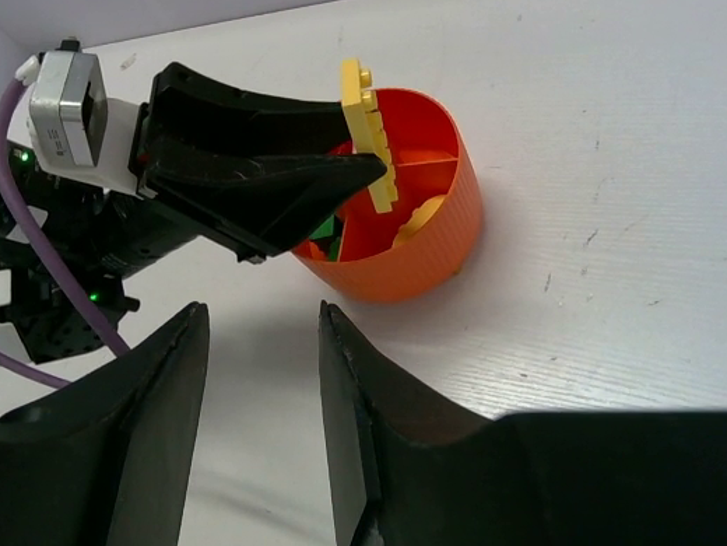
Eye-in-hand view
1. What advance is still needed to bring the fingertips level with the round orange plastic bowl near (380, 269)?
14.2 centimeters
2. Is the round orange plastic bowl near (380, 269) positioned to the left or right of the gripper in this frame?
right
